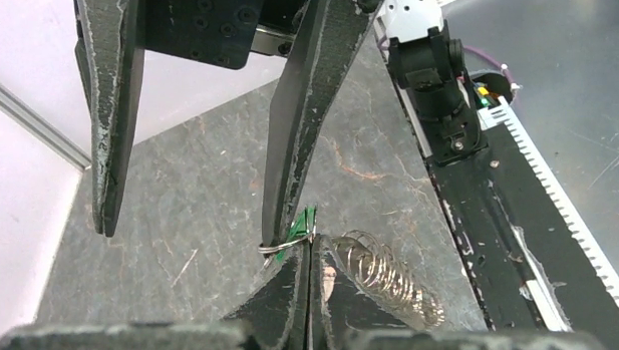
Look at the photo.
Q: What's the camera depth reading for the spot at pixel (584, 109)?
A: Looks like 53.5 centimeters.
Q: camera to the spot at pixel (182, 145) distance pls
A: About 87.5 centimeters.
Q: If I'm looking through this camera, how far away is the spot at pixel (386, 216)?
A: That's 56.5 centimeters.
